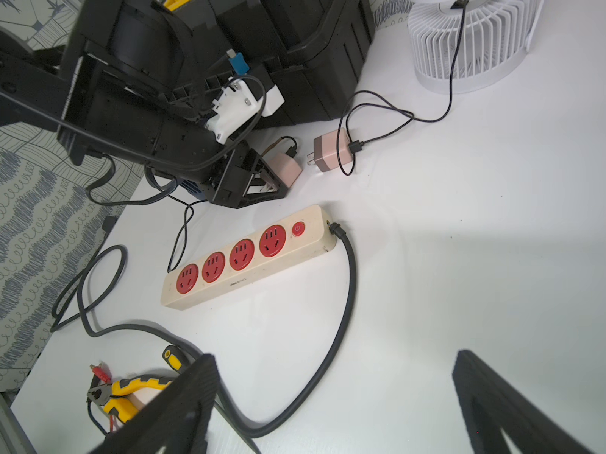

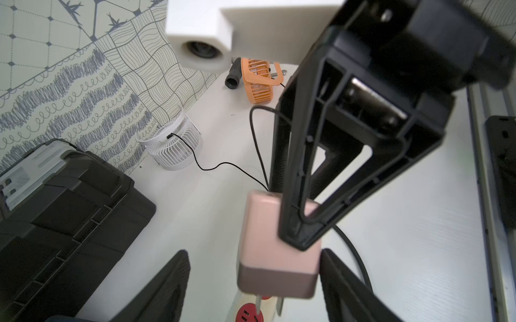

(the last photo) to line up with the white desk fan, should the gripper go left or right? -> left
